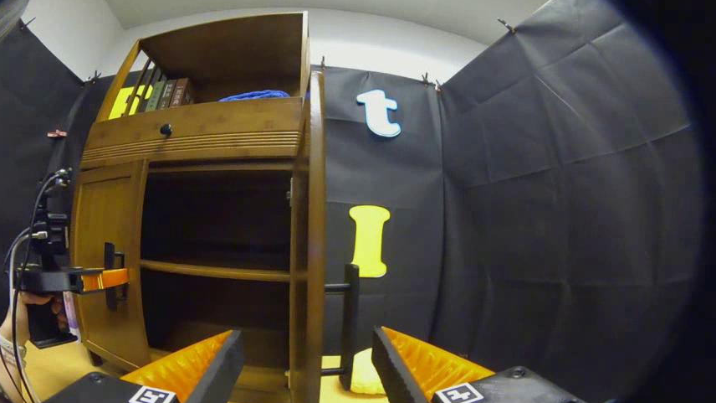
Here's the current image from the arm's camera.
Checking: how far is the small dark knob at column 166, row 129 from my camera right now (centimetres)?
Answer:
42.1
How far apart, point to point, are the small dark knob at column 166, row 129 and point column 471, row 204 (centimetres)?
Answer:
102.8
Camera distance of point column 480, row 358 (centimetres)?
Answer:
75.9
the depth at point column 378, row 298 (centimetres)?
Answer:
102.2
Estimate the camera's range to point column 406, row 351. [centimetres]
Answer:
11.5
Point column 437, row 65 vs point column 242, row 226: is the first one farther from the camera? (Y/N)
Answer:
Y
